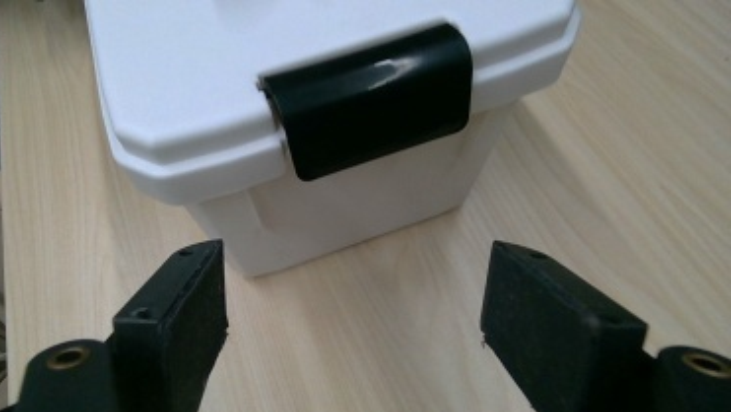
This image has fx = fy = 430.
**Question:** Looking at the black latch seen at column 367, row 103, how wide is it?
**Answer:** 3.6 cm.

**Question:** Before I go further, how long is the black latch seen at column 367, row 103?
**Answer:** 6.7 cm.

